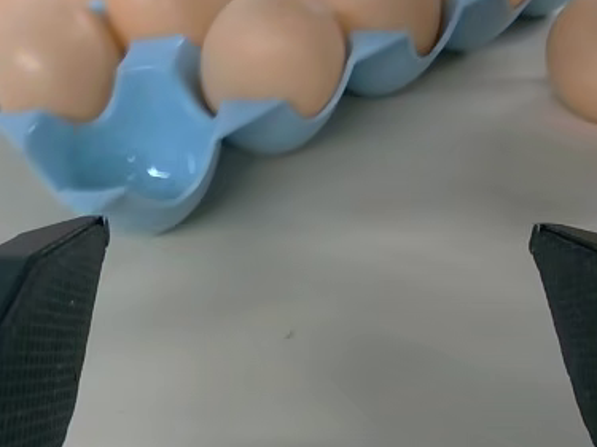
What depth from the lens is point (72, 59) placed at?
0.183 meters

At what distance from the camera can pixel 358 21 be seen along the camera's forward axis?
0.195m

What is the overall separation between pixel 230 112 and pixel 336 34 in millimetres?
42

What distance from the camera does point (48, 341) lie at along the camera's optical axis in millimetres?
76

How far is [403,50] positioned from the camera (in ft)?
0.636

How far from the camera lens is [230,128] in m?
0.171

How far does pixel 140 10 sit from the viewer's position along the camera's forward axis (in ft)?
0.621

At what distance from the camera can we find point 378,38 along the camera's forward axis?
189 millimetres

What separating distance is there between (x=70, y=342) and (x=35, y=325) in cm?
1.4

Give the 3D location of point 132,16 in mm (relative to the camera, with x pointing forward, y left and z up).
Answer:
(191, 51, 64)

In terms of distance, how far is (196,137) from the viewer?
183 millimetres

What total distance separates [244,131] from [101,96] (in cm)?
4.8

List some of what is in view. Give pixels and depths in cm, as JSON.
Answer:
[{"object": "dozen eggs", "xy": [269, 46], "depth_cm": 17.5}]

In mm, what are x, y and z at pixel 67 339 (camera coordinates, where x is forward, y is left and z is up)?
(84, 31, -16)

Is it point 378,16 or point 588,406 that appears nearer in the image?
point 588,406

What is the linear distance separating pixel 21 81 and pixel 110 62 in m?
0.027

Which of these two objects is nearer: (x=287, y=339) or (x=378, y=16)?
(x=287, y=339)
